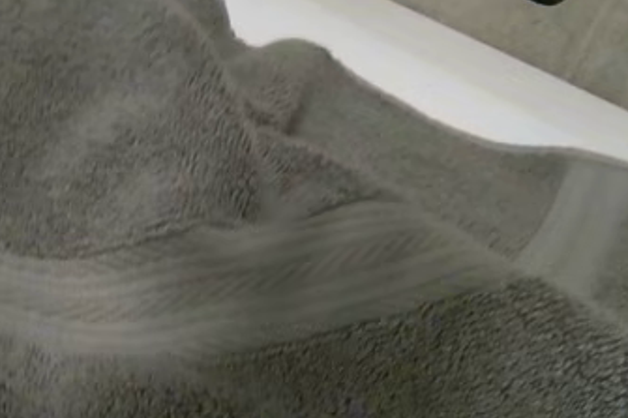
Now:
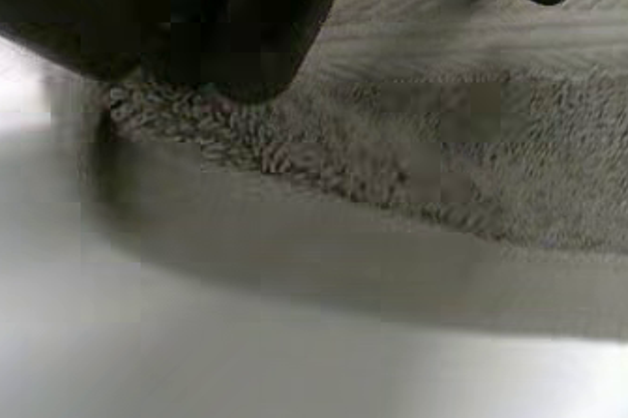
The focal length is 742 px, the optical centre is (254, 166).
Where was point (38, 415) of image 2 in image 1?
out of view
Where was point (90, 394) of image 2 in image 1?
out of view
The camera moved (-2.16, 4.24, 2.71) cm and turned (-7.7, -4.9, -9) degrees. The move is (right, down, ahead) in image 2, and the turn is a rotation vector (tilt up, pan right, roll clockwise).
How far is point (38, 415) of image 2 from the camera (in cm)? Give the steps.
In image 1: out of view, so can't triangulate
Depth ≈ 9.9 cm
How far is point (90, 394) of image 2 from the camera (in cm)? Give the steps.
In image 1: out of view, so can't triangulate
Depth ≈ 10.4 cm
